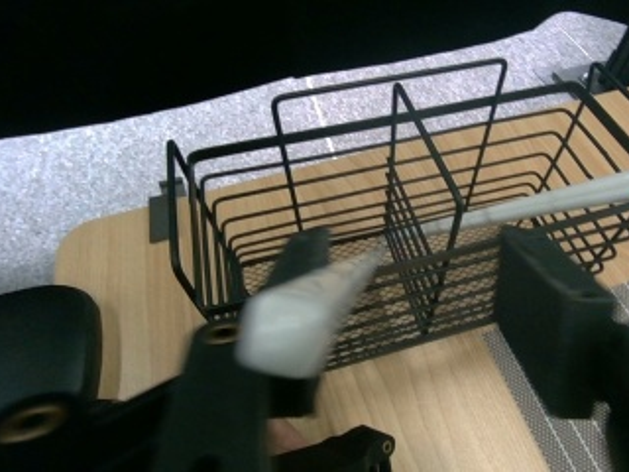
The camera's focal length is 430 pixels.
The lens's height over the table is 26.6cm.
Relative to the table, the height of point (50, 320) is 2.0cm.
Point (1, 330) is 2.0cm above the table.
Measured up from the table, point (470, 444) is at 0.0cm.
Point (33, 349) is 1.8cm above the table.
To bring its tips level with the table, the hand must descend 17.0cm.
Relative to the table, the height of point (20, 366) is 1.6cm.
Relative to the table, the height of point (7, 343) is 1.8cm.
